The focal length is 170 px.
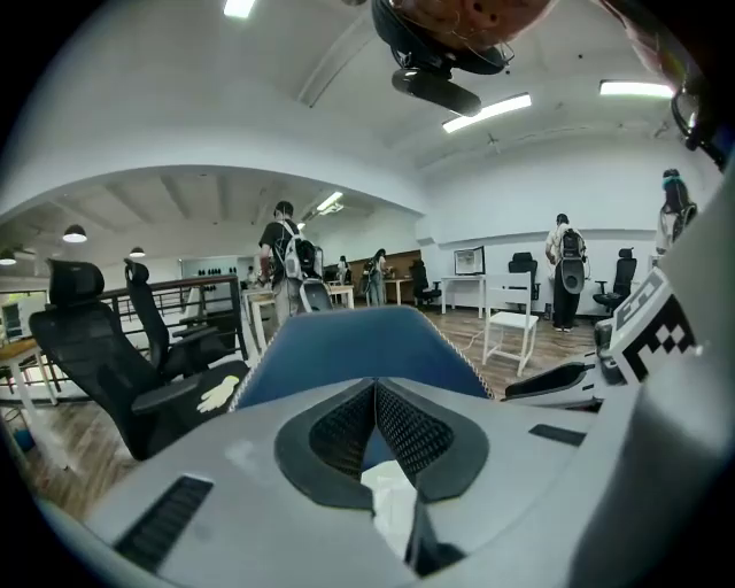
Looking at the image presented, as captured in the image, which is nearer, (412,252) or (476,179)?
(476,179)

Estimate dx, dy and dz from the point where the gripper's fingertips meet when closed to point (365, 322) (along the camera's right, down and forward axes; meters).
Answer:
(-0.016, -0.003, 0.189)

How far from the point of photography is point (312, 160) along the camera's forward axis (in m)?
1.71

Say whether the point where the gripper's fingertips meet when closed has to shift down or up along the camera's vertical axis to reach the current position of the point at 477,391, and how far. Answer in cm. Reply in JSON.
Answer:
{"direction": "down", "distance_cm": 10.9}

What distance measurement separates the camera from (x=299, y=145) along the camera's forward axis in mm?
1561

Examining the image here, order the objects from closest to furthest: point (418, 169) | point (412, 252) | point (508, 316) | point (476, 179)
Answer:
1. point (508, 316)
2. point (476, 179)
3. point (418, 169)
4. point (412, 252)

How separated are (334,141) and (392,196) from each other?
122.1 cm

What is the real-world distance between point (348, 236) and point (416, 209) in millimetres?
2774

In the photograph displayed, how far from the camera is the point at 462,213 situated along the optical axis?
2879 mm

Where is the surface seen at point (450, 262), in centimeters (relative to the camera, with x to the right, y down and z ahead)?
(164.7, -63.9, 333.4)

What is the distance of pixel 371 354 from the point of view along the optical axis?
280mm

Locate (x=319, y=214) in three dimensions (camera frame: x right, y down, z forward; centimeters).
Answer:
(-135.2, -213.1, 430.5)

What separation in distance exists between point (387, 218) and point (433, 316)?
9.219 feet

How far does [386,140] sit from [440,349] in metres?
3.50

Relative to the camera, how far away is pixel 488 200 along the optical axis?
2.48 meters

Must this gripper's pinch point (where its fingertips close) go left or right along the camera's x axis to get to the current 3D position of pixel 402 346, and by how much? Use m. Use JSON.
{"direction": "right", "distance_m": 0.048}

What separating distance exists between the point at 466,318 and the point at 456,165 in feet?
9.52

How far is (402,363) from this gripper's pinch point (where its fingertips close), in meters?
0.19

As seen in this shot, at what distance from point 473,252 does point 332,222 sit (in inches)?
182.75

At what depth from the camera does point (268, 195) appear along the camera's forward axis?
3525mm

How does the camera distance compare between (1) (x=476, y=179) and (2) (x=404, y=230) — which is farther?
(2) (x=404, y=230)

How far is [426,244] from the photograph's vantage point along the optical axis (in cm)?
361.2

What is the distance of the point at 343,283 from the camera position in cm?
498.3

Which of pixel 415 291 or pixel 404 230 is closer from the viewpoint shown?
pixel 415 291

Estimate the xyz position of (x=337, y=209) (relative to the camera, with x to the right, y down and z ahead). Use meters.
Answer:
(-0.841, -2.130, 4.092)

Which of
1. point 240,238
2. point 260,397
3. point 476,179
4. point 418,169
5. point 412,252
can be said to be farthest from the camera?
point 240,238

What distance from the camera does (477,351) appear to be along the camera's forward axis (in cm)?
154.7
